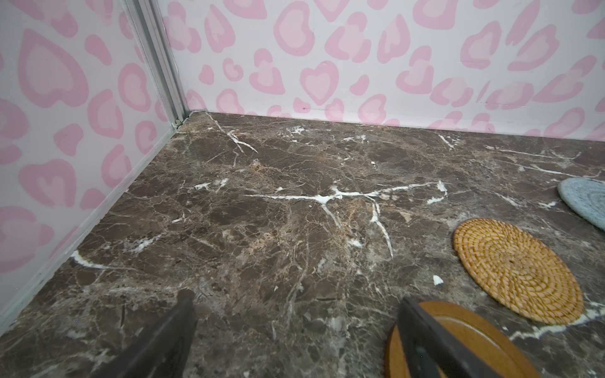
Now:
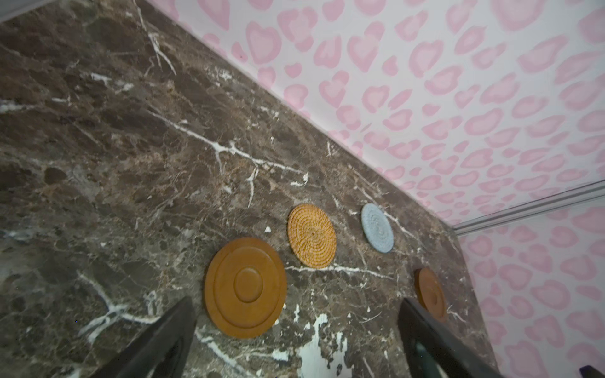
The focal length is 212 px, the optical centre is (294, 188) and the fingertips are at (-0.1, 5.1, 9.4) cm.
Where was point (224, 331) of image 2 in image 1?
out of view
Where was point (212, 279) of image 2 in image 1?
out of view
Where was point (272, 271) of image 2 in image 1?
[493, 353]
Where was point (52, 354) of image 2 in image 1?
out of view
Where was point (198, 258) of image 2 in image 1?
[365, 361]
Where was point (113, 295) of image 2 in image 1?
out of view
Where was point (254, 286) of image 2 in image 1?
out of view
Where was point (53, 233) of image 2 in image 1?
[195, 374]
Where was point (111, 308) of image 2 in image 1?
out of view
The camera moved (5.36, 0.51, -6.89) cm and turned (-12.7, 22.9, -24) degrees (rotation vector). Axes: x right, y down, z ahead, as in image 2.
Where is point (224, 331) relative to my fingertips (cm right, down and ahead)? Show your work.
Same point in image 1: out of view, so can't triangulate
Depth ≈ 23.3 cm
Right of the camera ≈ -7.7 cm
Down from the camera ≈ 14.7 cm
Offset = (right, down, depth) - fingertips = (-7.7, 14.7, 23.3) - (-0.1, 5.1, 9.4) = (-7.6, 9.6, 13.9) cm
Between the fingers? no
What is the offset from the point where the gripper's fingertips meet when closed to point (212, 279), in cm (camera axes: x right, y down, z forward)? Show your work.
Same point in image 1: out of view, so can't triangulate
Depth ≈ 24.5 cm
Right of the camera ≈ -9.5 cm
Down from the camera ≈ 9.9 cm
Offset = (right, down, depth) - fingertips = (-9.5, 9.9, 24.5) - (-0.1, 5.1, 9.4) = (-9.4, 4.8, 15.1) cm
Between the fingers? no
